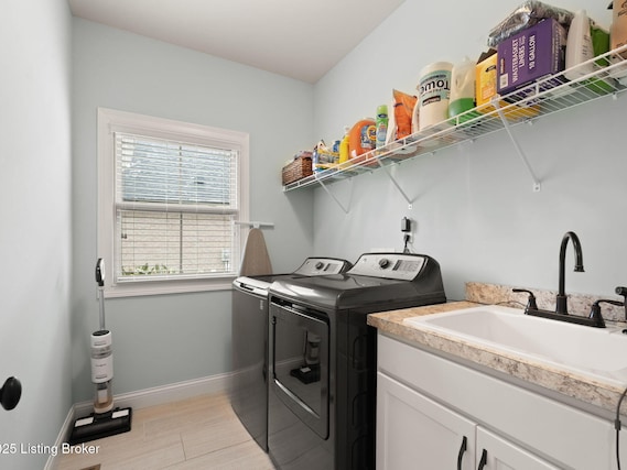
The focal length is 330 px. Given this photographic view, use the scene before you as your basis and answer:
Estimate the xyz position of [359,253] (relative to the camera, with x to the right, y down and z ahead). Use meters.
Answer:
(0.34, 0.14, 2.42)

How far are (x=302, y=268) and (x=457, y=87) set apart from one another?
1664mm

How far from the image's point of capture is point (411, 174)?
1.99m

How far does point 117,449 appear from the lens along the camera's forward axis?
2031 mm

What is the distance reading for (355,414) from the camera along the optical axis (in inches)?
51.2

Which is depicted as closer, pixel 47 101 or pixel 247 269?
pixel 47 101

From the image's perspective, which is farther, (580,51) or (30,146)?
(30,146)

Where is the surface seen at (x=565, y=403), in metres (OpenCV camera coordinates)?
(0.56, 0.38, 0.71)

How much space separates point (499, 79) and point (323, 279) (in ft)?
3.78

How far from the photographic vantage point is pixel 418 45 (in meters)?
1.95

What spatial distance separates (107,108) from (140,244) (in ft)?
3.27

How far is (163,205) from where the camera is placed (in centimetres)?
262

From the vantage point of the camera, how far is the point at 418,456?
1.08m

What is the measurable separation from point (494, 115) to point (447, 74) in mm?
304

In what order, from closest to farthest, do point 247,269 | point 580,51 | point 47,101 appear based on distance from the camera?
point 580,51
point 47,101
point 247,269

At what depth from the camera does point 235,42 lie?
2.56 metres

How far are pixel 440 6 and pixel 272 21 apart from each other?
1.12 metres

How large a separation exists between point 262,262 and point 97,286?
45.8 inches

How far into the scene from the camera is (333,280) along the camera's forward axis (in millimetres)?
1673

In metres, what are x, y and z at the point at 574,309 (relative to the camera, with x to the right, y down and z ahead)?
(0.97, 0.28, 1.19)

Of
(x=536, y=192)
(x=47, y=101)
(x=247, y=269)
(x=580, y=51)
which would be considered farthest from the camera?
(x=247, y=269)

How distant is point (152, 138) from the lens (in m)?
2.58

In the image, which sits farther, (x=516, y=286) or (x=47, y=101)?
(x=47, y=101)
